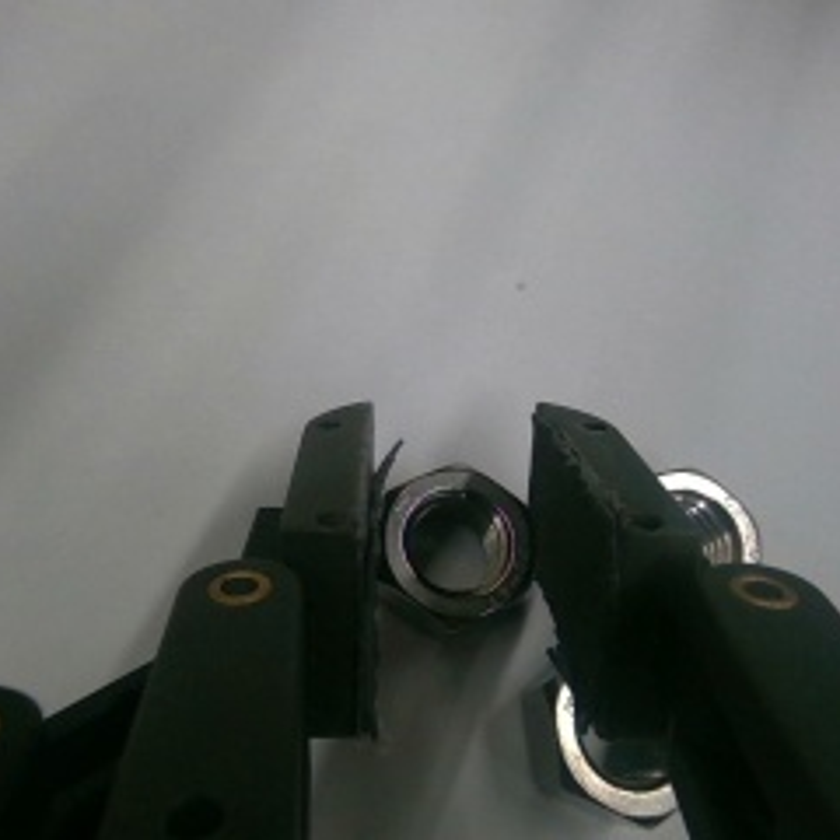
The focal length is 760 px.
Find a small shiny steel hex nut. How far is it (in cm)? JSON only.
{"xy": [453, 491], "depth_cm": 9.5}
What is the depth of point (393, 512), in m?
0.093
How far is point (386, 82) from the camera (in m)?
0.153
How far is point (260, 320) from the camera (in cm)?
12.7
